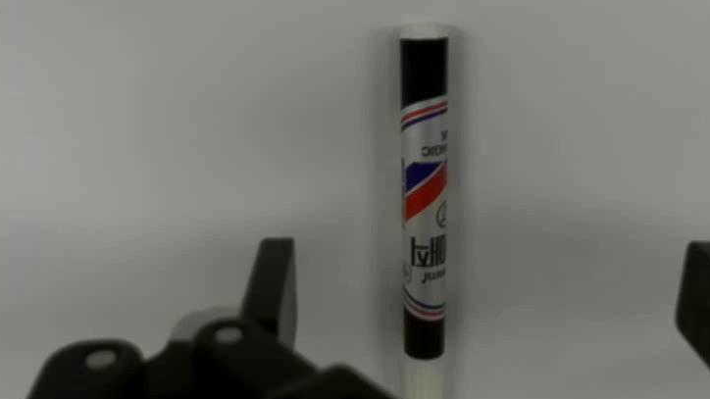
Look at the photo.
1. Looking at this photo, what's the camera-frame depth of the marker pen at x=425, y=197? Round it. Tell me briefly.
About 24 centimetres from the camera.
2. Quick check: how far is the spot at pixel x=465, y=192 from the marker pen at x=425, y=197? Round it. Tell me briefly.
approx 2 centimetres
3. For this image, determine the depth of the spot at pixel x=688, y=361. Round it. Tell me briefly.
Close to 28 centimetres.
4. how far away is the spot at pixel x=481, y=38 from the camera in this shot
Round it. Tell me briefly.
Estimated at 24 centimetres.
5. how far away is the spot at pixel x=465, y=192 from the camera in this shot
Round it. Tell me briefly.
Depth: 26 centimetres.
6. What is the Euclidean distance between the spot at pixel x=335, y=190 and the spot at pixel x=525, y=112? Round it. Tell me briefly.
Straight line: 7 centimetres.
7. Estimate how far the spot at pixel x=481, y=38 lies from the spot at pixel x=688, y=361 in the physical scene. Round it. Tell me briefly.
15 centimetres or so.
